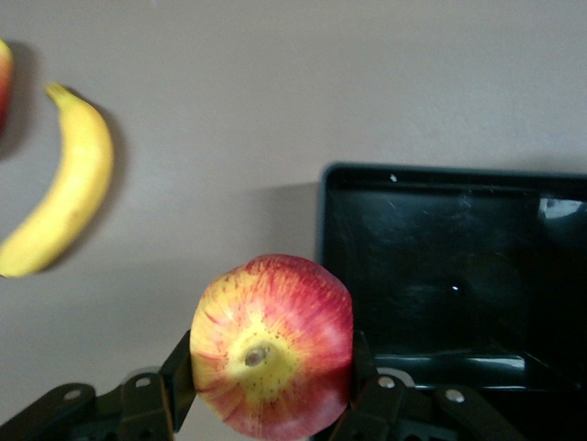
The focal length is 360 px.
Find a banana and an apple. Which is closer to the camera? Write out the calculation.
Banana: pixel (60, 211), depth ≈ 32.0 cm
Apple: pixel (271, 332), depth ≈ 12.6 cm
Comparison: 12.6 < 32.0
Closer to the camera: apple
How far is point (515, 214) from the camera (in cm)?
36.9
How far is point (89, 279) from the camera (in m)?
0.364
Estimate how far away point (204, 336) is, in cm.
12.9
